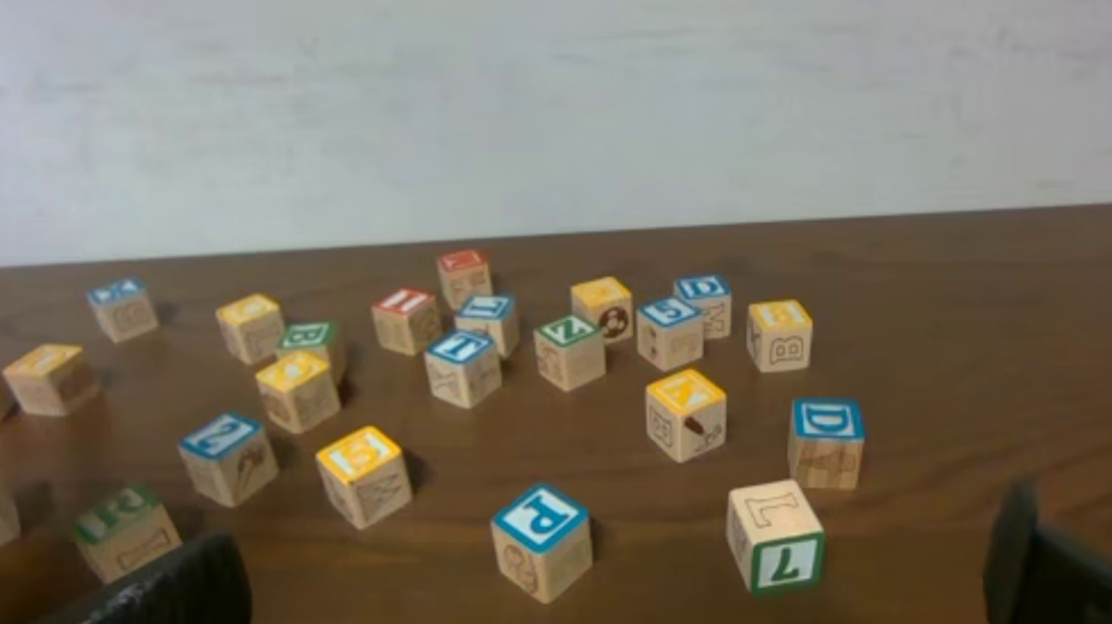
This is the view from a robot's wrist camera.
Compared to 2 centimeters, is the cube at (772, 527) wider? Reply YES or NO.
YES
